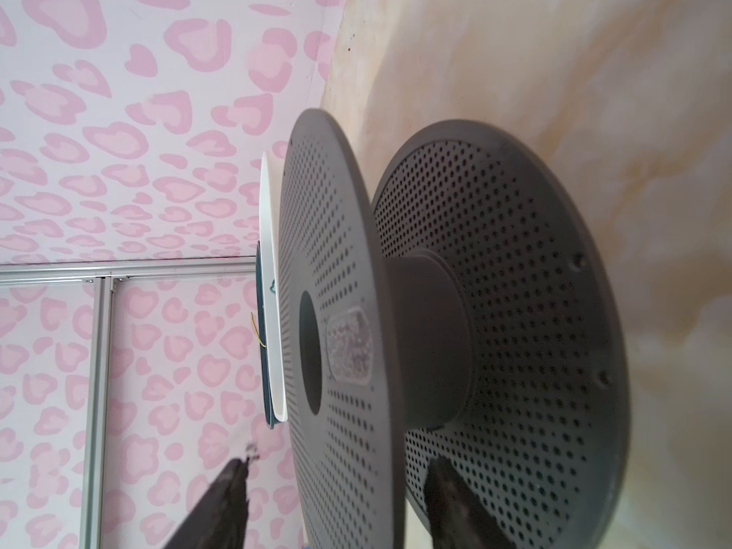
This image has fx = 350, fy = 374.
Operator: Along the viewing direction, how far away is point (338, 479)? Spell it out.
Robot: four inches
Operator: From the camera, how far is point (432, 25)? Spell it out.
Robot: seven inches
Operator: Taking 20 inches as the threshold, is point (250, 256) beyond it from the camera?
Robot: yes
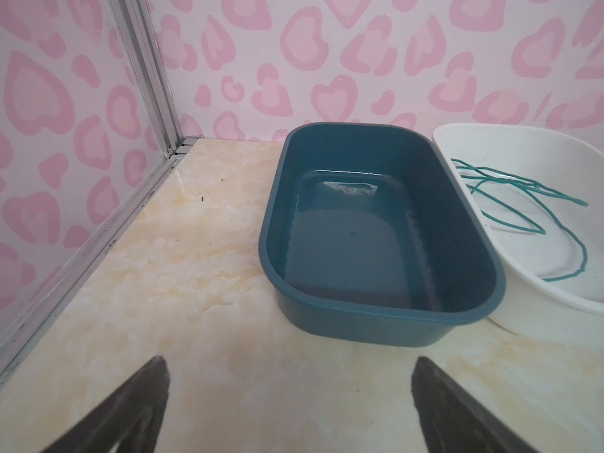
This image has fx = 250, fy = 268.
Operator: Along the viewing direction, how far away is point (257, 380)? Spell it out.
Robot: seven inches
Operator: From the camera, how far is point (389, 73)? Spell it out.
Robot: fifteen inches
Operator: Taking 20 inches as the threshold, is point (296, 388) beyond it from the camera?
Robot: no
